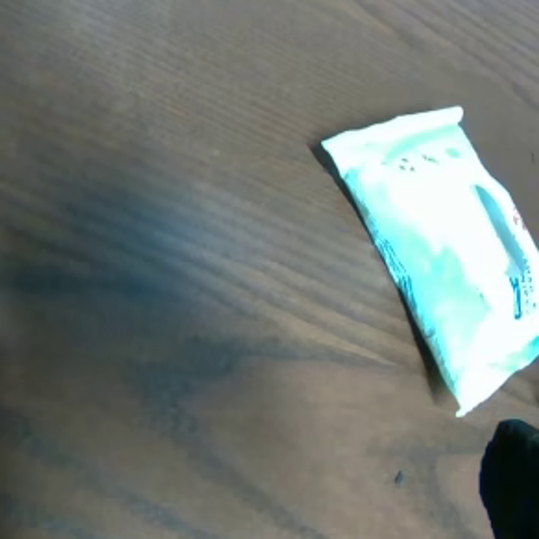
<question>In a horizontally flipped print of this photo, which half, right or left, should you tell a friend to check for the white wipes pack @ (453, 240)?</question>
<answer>left</answer>
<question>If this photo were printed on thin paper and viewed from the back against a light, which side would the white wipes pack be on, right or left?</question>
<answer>left</answer>
